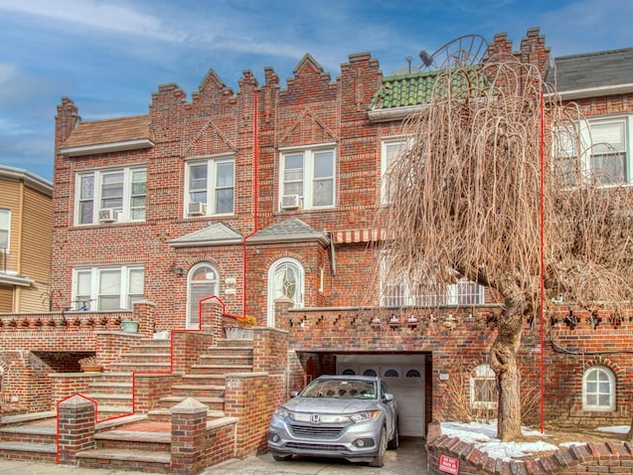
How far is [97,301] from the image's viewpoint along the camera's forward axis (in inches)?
748

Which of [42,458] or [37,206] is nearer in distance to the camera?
[42,458]

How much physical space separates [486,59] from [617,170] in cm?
308

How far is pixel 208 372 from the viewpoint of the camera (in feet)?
42.2

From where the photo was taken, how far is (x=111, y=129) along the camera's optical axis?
1967 cm

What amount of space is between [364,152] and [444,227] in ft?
28.9

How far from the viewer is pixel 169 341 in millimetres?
14107

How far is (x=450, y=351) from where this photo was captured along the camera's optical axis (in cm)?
1181

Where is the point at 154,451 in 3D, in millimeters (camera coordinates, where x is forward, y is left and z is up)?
(9881, 2444, -3232)

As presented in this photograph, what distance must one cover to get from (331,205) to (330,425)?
8.21 metres

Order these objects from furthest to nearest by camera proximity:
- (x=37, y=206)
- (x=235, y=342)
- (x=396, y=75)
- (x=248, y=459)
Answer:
1. (x=37, y=206)
2. (x=396, y=75)
3. (x=235, y=342)
4. (x=248, y=459)

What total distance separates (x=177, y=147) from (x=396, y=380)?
8.99 m

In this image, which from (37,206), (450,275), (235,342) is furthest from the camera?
(37,206)

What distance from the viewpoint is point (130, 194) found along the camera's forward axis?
1914 cm

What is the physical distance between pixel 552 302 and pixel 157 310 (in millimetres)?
11413

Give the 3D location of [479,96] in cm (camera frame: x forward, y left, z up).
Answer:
(879, -219, 189)

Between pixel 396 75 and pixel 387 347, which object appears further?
pixel 396 75

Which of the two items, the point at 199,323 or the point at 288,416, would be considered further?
the point at 199,323

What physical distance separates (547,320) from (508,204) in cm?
362

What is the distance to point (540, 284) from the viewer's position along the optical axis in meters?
8.35

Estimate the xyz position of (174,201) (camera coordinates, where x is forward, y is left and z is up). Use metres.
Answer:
(18.51, 4.02, 1.03)

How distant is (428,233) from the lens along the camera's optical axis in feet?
27.5

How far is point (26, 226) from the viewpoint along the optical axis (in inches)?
887
